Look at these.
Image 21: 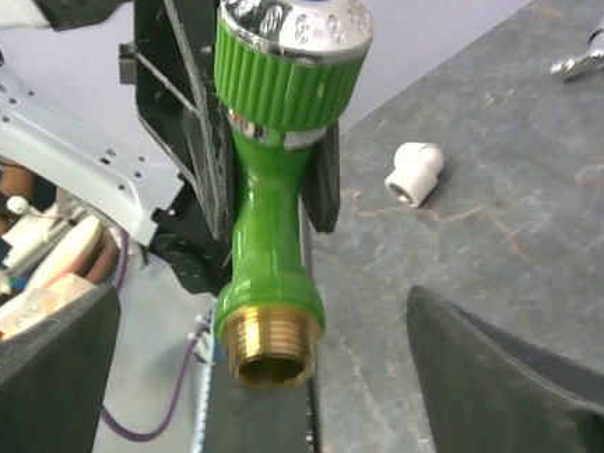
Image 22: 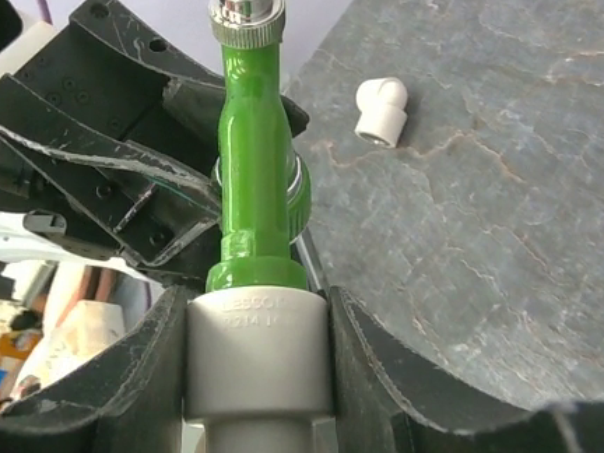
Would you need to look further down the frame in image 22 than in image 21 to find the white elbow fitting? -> No.
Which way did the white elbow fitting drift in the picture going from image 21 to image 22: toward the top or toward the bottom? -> Toward the top.
